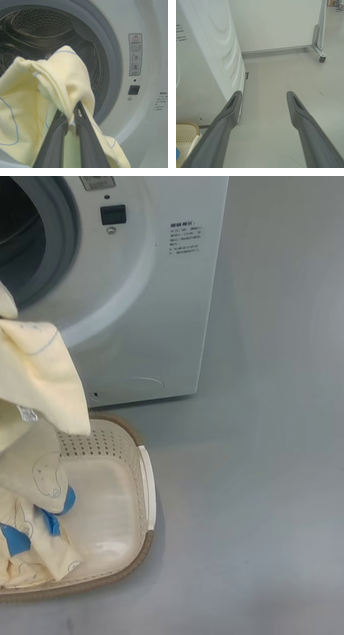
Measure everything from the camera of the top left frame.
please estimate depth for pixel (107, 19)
198 millimeters
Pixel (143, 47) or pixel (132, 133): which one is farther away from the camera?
Pixel (132, 133)
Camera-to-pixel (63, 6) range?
172 millimeters
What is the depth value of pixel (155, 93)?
258 millimeters
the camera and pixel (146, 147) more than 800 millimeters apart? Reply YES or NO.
NO
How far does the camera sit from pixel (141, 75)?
255 millimeters
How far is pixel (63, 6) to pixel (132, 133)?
302 millimeters
